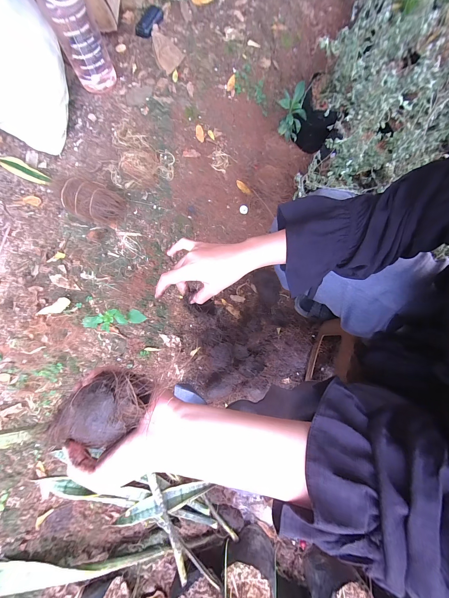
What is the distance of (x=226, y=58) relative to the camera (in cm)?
75.2

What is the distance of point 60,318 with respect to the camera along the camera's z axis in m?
0.57

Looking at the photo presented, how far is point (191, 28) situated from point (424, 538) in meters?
1.21

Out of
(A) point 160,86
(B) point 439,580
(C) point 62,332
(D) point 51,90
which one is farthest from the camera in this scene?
(A) point 160,86

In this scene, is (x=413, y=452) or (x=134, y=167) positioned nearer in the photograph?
(x=413, y=452)

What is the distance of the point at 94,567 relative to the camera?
1.602 feet

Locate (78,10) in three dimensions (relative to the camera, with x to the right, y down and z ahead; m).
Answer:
(-0.339, -0.671, 0.560)

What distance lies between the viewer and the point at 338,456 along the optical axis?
0.21 meters

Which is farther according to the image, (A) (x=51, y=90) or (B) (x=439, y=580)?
(A) (x=51, y=90)

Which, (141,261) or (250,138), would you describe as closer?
(141,261)

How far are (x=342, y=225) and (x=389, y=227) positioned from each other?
0.179 ft

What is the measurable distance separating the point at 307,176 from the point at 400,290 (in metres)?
0.42

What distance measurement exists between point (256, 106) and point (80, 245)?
70.4 cm

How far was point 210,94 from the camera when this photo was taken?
2.462 ft

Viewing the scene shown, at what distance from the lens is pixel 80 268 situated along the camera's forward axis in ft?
1.97

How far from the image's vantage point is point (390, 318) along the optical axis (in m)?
0.41

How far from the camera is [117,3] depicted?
746mm

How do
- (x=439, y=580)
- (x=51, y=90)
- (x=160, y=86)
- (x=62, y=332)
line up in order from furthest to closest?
(x=160, y=86) → (x=51, y=90) → (x=62, y=332) → (x=439, y=580)

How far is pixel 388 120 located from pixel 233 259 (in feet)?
2.34

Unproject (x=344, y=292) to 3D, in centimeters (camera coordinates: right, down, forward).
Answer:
(21.0, -1.2, 42.1)

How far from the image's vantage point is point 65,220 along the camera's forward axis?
63.0cm

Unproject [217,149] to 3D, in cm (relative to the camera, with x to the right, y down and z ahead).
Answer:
(-2.1, -46.7, 75.4)

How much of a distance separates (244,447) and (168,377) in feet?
1.67
